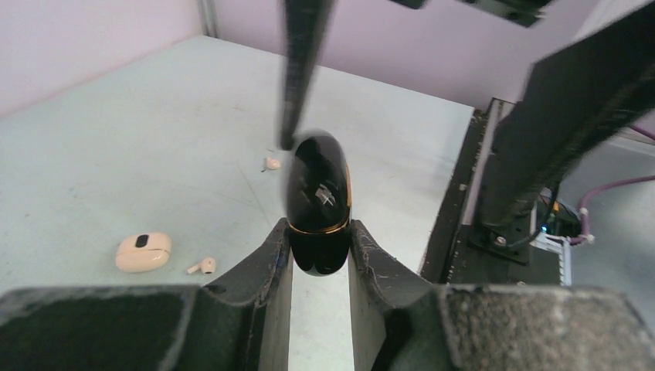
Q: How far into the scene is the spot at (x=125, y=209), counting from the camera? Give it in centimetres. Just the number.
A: 42.2
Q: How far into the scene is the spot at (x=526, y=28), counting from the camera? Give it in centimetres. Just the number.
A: 58.3
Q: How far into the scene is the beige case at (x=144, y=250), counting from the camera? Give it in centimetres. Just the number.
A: 35.4
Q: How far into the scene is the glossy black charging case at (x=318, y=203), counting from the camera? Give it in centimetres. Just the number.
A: 11.1
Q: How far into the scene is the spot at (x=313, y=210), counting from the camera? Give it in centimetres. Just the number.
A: 11.0
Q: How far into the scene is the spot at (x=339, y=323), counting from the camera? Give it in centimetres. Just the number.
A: 33.2
